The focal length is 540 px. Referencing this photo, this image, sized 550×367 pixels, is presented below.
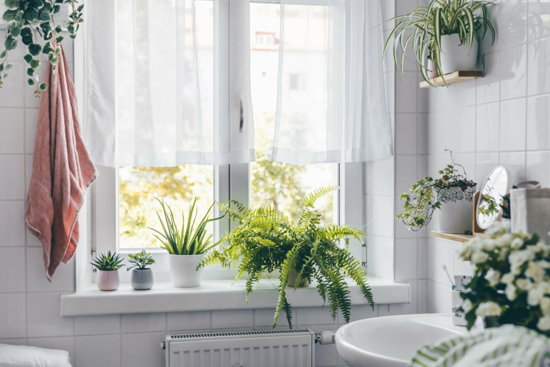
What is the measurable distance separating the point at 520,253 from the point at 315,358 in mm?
1285

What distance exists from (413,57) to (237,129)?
743mm

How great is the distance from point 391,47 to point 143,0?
3.14 ft

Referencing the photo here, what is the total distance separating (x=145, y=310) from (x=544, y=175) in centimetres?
133

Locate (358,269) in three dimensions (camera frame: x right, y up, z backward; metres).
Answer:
(0.29, -0.30, -1.89)

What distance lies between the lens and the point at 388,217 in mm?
2115

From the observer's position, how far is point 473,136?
5.91ft

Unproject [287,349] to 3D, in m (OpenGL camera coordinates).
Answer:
(0.04, -0.58, -1.87)

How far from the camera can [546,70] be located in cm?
145

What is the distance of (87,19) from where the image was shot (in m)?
1.92

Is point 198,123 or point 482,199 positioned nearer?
point 482,199

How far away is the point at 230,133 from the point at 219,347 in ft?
2.55

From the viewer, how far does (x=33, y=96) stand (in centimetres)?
181

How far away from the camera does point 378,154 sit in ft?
6.86

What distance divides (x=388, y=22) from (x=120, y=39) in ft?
3.38

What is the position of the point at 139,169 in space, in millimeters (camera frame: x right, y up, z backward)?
(-529, 55, -2100)

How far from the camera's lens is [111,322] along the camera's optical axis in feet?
6.11

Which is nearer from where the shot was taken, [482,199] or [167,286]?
[482,199]

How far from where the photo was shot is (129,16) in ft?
6.38

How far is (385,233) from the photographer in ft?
7.03
